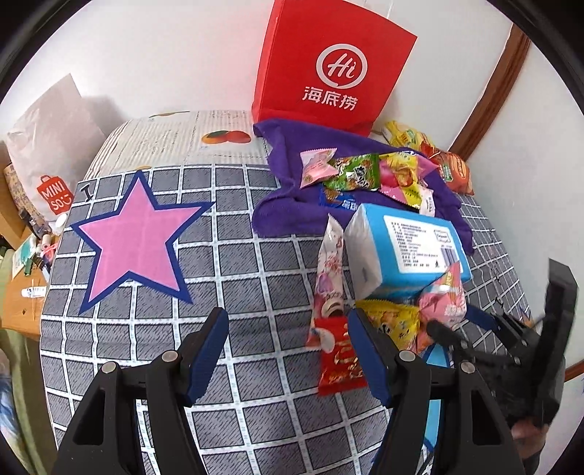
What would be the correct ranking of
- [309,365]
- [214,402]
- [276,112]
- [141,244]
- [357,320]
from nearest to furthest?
[357,320] → [214,402] → [309,365] → [141,244] → [276,112]

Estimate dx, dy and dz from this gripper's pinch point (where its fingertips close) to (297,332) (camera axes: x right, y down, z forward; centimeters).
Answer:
(0.9, 3.6, 6.4)

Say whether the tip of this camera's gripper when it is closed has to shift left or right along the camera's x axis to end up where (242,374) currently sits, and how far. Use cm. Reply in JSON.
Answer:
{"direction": "left", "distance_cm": 3.7}

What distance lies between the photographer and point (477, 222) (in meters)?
0.401

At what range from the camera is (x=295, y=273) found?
0.225 meters

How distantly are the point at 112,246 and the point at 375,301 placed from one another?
277mm

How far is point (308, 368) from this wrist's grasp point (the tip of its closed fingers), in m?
0.083

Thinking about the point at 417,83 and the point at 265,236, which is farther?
the point at 417,83

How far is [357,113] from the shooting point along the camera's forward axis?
13.11 inches

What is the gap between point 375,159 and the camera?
259mm

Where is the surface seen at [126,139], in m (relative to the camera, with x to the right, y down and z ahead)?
(-0.288, -0.205, 0.284)

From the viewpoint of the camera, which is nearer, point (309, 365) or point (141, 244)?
point (309, 365)

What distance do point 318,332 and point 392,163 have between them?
0.264 meters

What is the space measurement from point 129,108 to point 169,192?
29.9cm

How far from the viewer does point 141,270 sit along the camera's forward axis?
0.186 metres

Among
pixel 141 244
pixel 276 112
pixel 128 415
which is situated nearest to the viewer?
pixel 128 415

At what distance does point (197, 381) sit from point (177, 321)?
0.123 meters

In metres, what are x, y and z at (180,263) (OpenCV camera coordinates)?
(-0.105, 0.010, 0.202)

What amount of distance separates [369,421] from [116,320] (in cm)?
24.8

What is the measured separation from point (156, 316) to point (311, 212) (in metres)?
0.181

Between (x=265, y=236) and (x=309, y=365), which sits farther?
(x=265, y=236)

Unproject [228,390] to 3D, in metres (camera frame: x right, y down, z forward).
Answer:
(-0.048, 0.111, 0.154)

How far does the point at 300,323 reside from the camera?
0.199m

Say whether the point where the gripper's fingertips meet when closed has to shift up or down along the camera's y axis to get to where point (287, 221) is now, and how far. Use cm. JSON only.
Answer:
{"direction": "up", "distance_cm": 6.8}

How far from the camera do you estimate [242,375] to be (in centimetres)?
16.3

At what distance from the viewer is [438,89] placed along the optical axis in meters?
0.383

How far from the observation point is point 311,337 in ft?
0.624
